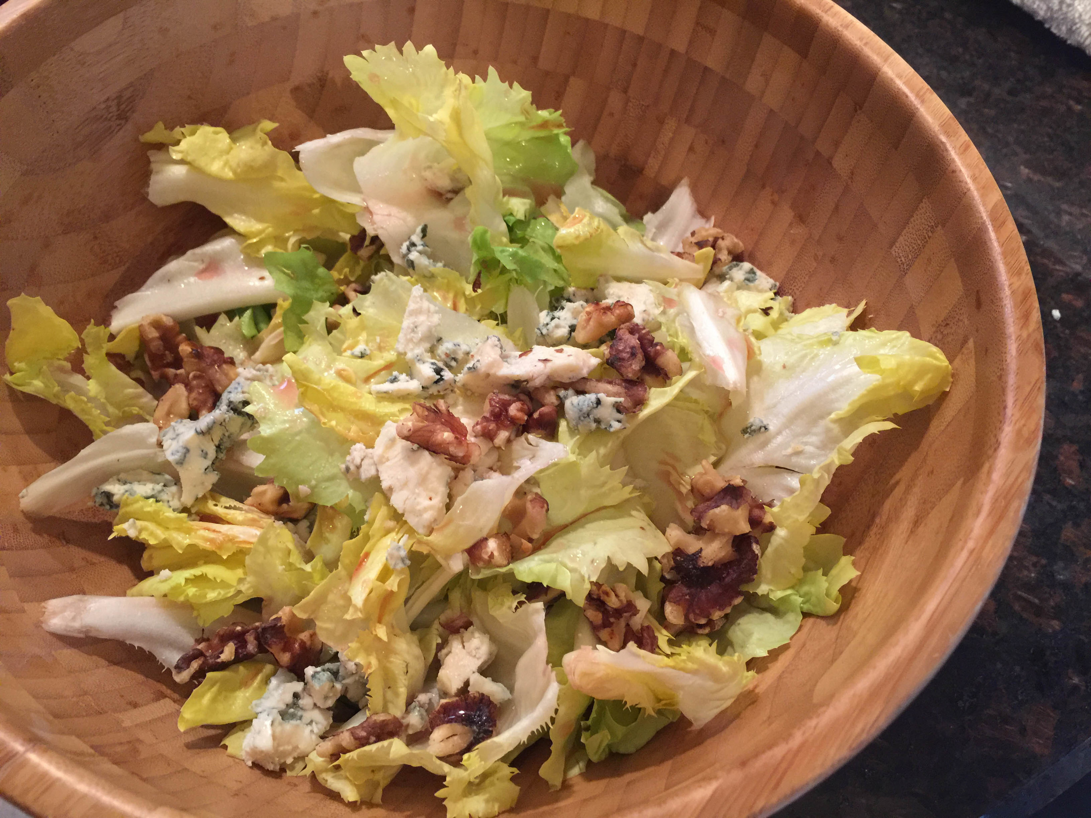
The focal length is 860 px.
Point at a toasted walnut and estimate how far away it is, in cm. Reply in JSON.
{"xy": [706, 586], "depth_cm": 19.0}
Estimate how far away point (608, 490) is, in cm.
19.4
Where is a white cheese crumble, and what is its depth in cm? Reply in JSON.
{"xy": [523, 367], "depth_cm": 20.0}
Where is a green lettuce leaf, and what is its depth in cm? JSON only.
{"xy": [821, 399], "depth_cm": 19.8}
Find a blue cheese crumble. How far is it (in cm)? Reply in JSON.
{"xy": [208, 437], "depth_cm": 20.7}
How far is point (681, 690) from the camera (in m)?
0.173
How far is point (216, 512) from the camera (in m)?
0.206
